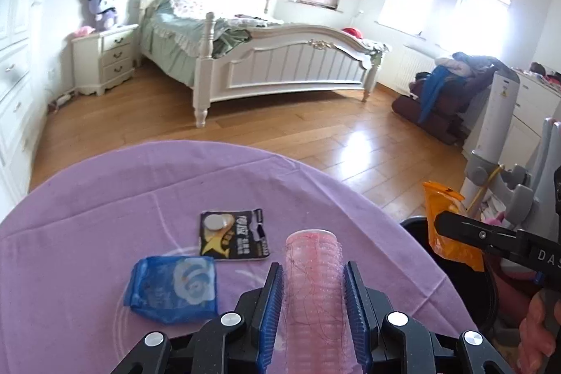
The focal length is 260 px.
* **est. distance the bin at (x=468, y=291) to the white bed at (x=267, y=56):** 1647 mm
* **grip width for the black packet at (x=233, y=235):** 63 mm
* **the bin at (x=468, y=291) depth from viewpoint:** 474 mm
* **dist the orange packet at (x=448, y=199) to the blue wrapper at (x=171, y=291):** 222 mm
